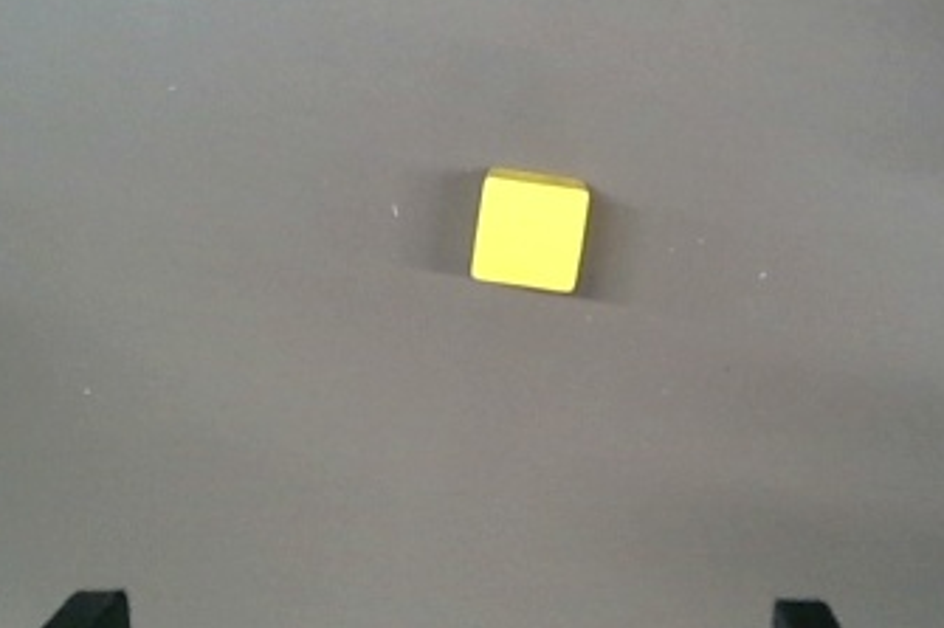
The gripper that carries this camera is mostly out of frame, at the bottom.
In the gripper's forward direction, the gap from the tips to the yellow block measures 36.0 cm.
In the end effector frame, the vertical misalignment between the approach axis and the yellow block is 2.6 cm up.
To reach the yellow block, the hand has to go right.
